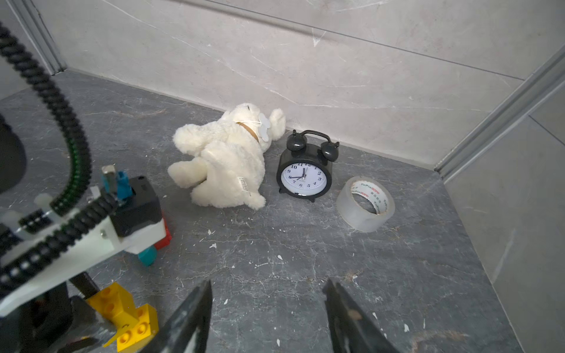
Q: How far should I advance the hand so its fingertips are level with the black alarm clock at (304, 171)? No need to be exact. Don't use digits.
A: Ten inches
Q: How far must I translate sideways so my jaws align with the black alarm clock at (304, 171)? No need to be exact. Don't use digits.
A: Two inches right
